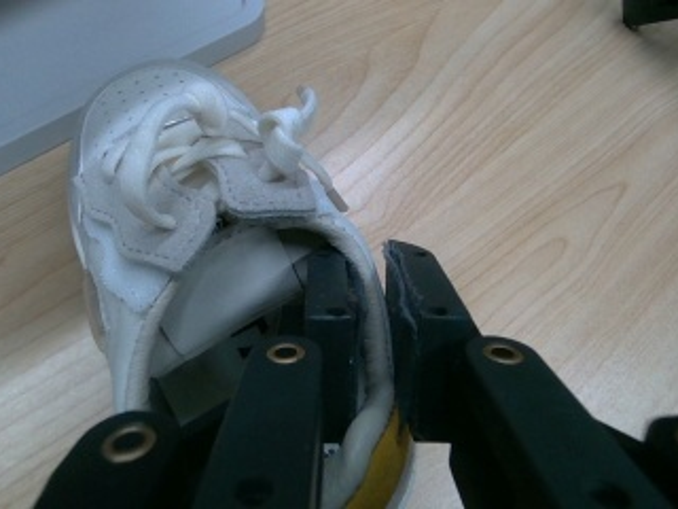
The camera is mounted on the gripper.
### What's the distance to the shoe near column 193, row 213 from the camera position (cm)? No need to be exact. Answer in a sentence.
The camera sees the shoe near column 193, row 213 at a depth of 9 cm.

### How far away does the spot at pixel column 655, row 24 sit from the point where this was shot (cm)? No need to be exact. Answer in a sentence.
Looking through the camera, the spot at pixel column 655, row 24 is about 28 cm away.

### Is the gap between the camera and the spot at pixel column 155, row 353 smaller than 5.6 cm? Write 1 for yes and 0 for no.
0

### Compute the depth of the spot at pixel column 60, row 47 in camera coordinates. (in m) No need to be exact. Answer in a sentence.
The camera sees the spot at pixel column 60, row 47 at a depth of 0.20 m.

